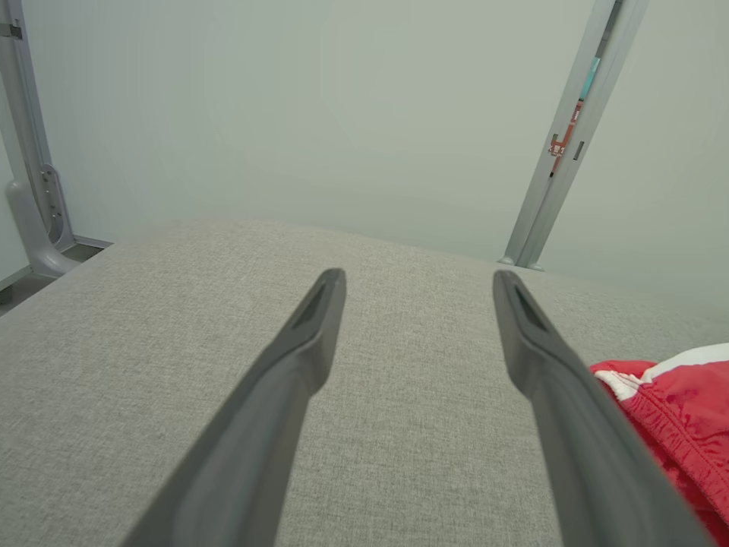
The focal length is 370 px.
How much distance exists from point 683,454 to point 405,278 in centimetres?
25.9

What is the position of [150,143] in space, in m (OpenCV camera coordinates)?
(-0.427, -0.263, 0.780)

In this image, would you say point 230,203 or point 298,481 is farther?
point 230,203

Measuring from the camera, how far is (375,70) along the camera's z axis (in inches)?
24.84

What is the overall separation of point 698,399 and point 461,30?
0.604 metres

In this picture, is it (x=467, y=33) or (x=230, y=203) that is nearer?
(x=467, y=33)

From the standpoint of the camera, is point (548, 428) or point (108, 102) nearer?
point (548, 428)

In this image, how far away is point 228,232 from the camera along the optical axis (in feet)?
1.422

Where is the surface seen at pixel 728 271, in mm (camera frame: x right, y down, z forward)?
(776, -2, 687)

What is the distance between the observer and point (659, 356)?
12.45 inches

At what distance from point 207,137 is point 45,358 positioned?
1.939 ft

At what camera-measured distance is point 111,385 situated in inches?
9.76

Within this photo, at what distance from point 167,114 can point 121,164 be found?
0.168 meters

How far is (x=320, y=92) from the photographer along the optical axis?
66.7 cm

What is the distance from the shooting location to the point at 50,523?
0.183 meters

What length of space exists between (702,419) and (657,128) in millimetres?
607

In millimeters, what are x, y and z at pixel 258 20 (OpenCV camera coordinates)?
(-178, -429, 628)

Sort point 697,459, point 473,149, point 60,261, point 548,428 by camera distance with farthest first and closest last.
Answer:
point 60,261 > point 473,149 > point 697,459 > point 548,428

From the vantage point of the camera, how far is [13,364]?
259 millimetres

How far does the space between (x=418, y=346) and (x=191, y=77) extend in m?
0.680

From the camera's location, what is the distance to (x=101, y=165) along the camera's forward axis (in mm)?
827

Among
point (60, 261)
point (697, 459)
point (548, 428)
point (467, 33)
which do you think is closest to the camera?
point (548, 428)

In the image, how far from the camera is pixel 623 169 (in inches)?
24.81
